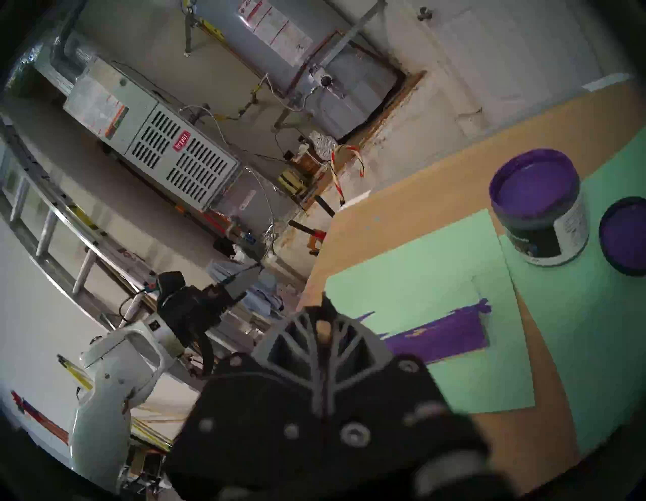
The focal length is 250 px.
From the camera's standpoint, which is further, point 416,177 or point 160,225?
point 160,225

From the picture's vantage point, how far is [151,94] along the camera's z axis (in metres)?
1.074

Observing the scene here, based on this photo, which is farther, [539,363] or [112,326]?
[112,326]

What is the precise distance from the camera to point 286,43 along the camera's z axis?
1.261m

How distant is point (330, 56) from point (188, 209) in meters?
1.354

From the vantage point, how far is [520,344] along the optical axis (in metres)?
0.170

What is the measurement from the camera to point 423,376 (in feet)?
0.225

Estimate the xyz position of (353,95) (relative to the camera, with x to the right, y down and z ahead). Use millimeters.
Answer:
(198, -866, 1366)

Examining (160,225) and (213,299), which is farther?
(160,225)

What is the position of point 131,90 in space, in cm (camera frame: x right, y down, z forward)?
(-95.3, -77.8, 103.8)

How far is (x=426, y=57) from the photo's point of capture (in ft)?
4.183

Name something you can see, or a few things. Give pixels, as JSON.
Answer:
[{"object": "flat purple-coated lid", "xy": [626, 236]}]

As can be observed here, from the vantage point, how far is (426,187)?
1.280ft

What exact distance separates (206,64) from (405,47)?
4.679 feet

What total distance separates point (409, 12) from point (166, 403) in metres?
3.004

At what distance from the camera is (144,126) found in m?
1.118

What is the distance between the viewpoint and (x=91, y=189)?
3.855ft

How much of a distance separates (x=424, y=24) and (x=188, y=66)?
1645mm
